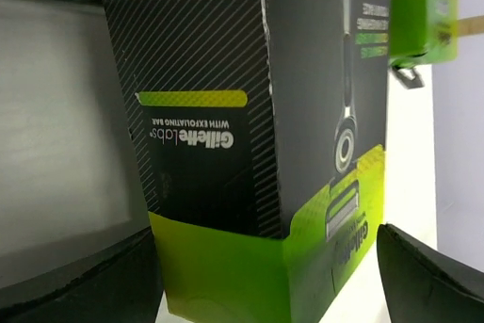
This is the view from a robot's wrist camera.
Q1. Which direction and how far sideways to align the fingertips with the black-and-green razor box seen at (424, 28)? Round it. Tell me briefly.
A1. Looks like 3 in right.

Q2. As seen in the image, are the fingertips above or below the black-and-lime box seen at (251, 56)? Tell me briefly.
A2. The fingertips appear below the black-and-lime box seen at (251, 56) in the image.

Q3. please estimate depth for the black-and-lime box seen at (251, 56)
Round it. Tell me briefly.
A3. Estimated at 3 in.

